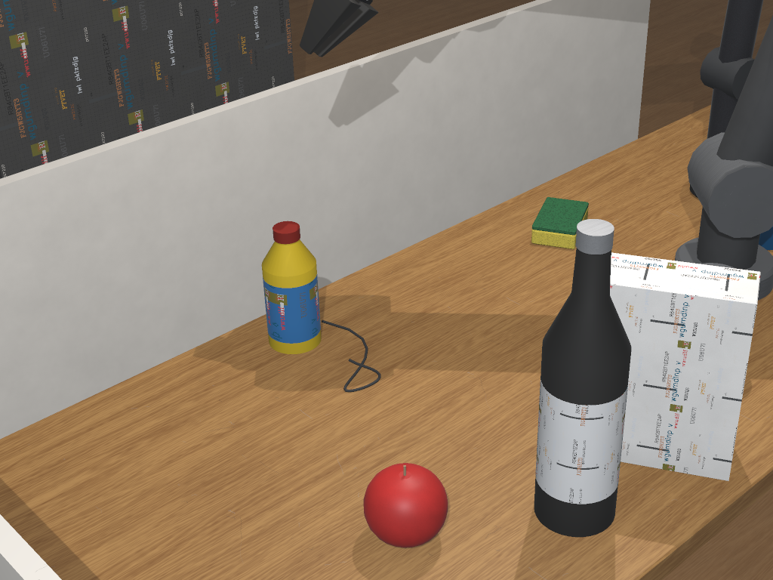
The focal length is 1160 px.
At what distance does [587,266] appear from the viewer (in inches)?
37.30

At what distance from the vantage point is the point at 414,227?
1976mm

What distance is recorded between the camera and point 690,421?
1106 mm

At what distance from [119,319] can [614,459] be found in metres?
0.828

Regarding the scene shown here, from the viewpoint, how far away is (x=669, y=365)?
1082 millimetres

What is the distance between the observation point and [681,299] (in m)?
1.044

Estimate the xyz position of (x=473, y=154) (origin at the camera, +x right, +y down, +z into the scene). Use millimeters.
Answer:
(151, -234, 2011)

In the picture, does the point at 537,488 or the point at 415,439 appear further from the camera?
the point at 415,439

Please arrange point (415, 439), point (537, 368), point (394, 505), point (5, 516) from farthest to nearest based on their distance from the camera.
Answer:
1. point (537, 368)
2. point (415, 439)
3. point (5, 516)
4. point (394, 505)

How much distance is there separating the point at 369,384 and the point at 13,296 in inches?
20.29

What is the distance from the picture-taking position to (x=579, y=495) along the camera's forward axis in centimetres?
104.0

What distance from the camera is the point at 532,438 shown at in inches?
46.92

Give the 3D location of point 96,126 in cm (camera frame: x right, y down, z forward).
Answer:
(-73.0, -41.1, 292.4)

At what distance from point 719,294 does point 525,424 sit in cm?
27.0

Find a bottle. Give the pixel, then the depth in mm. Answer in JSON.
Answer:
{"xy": [291, 292], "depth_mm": 1293}

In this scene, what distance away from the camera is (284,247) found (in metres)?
1.283

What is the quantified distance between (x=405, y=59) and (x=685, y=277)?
86.1 cm

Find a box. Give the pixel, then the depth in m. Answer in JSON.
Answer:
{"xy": [684, 360], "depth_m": 1.074}

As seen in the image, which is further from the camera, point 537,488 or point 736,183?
point 736,183
